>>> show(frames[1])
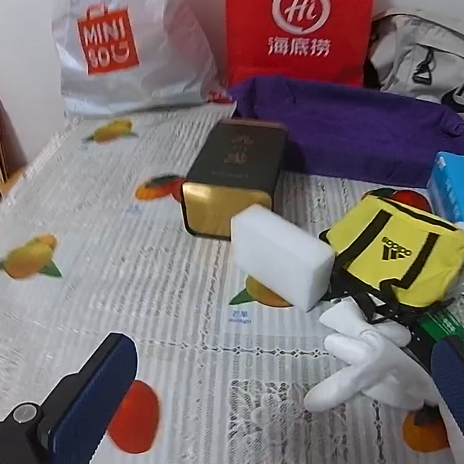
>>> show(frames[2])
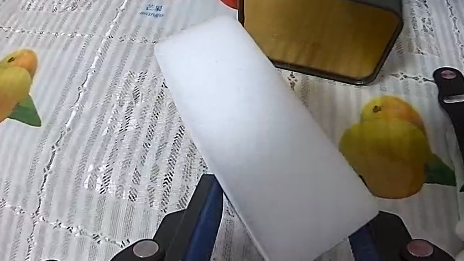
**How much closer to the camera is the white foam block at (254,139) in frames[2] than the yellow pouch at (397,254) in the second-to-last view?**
174 millimeters

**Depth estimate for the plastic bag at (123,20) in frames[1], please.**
369 millimeters

